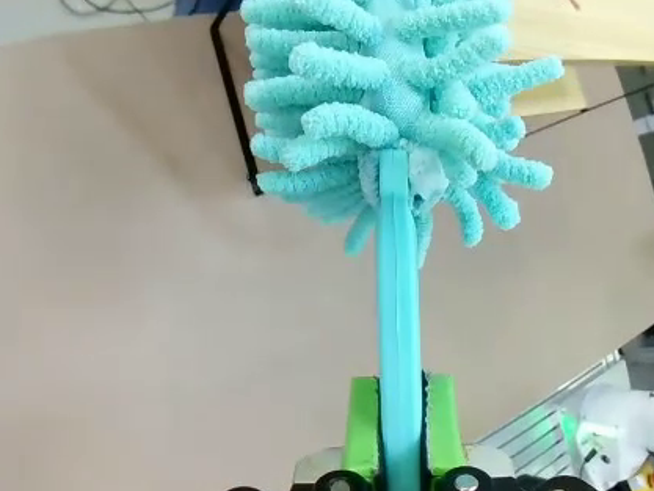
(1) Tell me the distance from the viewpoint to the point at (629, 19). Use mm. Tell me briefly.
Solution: 440 mm, roughly.
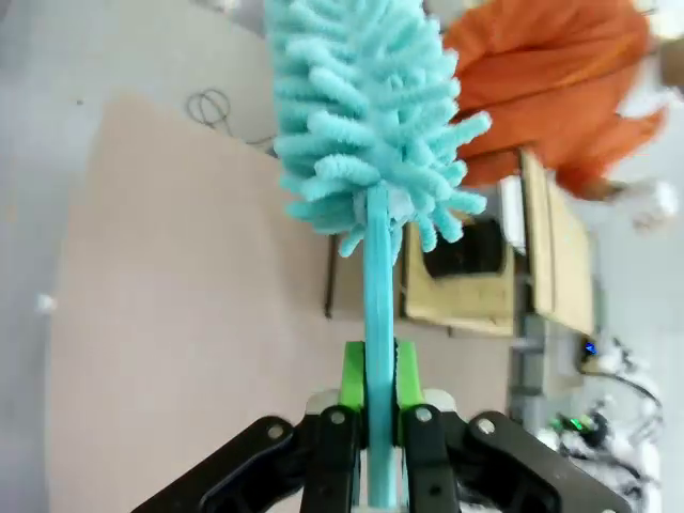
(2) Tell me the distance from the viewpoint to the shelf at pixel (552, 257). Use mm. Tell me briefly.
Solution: 440 mm, roughly.
